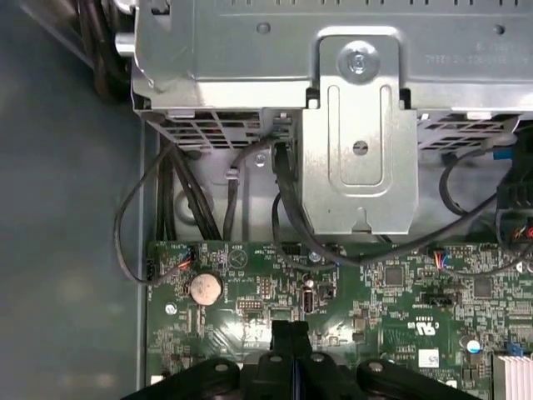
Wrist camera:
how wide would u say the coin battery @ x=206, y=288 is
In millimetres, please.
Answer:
21 millimetres
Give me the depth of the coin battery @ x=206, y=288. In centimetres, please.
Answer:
21.1 centimetres
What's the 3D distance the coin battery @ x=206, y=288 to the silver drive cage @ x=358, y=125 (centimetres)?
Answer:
13.7 centimetres
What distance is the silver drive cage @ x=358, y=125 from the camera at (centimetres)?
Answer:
13.7 centimetres
